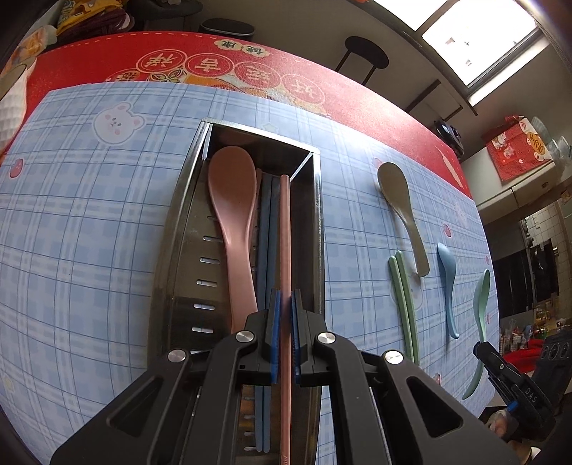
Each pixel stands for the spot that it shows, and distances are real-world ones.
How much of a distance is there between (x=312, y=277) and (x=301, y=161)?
0.096 m

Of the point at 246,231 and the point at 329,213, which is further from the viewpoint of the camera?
the point at 329,213

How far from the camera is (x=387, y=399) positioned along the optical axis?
0.053 meters

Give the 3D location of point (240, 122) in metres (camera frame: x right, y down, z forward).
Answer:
(-0.045, -0.119, 0.201)

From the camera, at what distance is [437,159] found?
16.49 inches

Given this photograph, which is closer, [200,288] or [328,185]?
[200,288]

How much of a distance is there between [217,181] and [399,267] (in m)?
0.201

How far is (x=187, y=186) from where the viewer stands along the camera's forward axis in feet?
0.380

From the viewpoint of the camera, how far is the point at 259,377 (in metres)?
0.066

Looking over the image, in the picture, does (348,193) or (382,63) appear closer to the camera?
(348,193)

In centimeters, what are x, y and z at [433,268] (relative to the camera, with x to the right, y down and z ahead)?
(20.8, 4.3, 25.3)

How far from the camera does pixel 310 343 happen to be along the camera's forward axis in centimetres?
8.1

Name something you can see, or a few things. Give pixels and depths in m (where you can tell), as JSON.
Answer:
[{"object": "metal tray", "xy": [168, 286]}, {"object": "pink spoon", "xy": [232, 215], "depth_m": 0.149}, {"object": "olive spoon", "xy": [400, 204], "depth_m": 0.247}, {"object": "blue chopsticks", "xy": [266, 233], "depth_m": 0.167}, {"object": "pink chopstick", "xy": [285, 233], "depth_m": 0.135}]

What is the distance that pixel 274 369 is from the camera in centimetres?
6.9

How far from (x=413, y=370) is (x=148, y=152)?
0.726 feet

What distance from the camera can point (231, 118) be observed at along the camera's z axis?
19.8 cm

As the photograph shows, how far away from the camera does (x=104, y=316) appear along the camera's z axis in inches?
4.02

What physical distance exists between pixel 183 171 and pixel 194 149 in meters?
0.019
